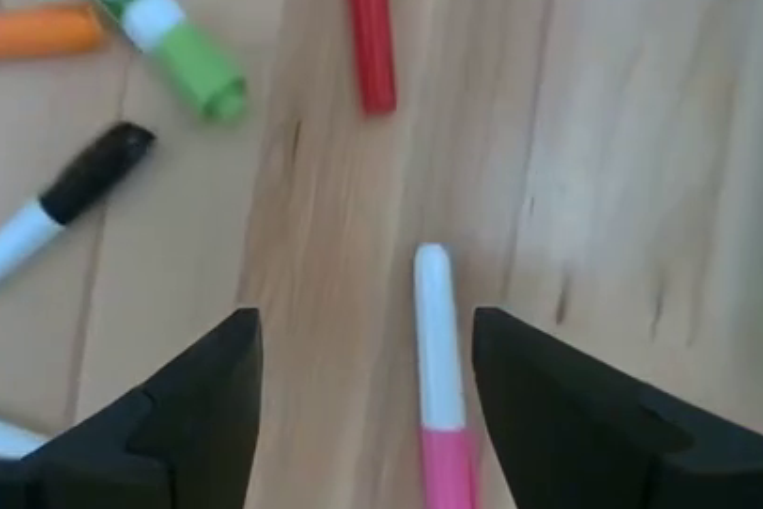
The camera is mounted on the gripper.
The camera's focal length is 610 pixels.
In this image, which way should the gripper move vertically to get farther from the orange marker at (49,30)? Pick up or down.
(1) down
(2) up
1
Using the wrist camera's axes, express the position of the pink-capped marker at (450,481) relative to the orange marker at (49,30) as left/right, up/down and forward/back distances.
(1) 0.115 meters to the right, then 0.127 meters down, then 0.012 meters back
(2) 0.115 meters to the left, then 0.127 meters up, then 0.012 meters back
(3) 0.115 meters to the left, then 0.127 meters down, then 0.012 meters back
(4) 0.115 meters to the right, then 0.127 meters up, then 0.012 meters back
1
